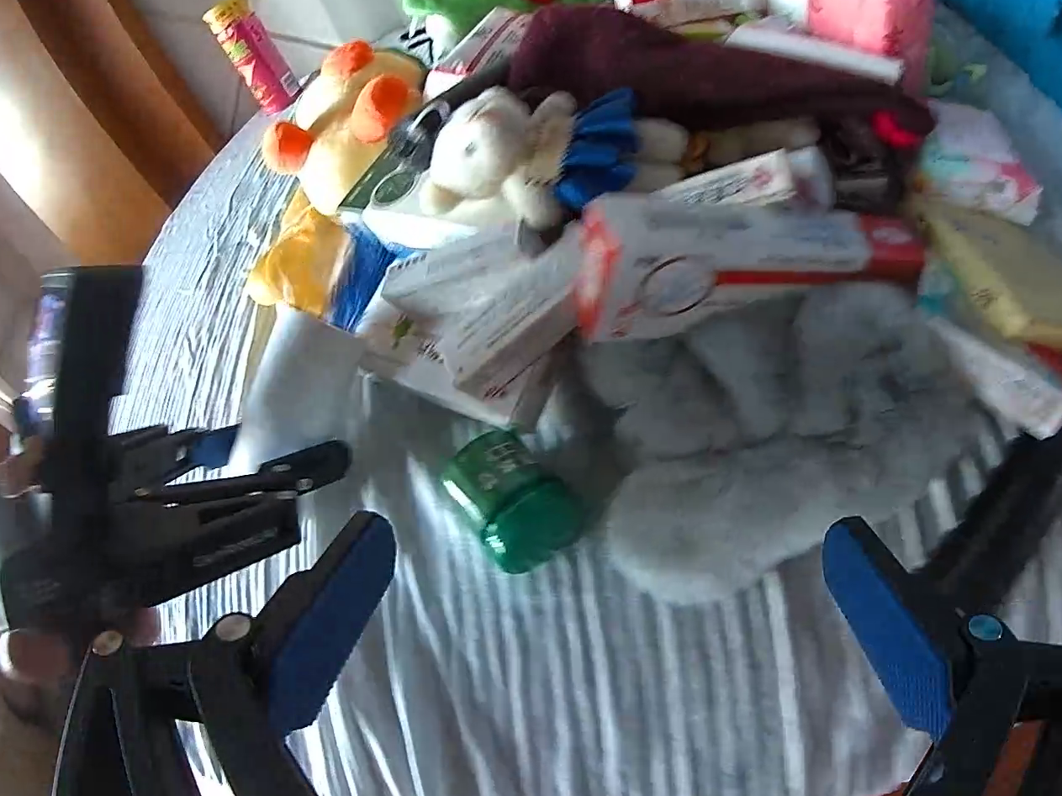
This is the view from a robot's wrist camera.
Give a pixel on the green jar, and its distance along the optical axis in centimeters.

(513,499), 17.0 centimeters

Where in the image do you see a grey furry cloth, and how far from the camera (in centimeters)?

(774,440), 15.2 centimeters

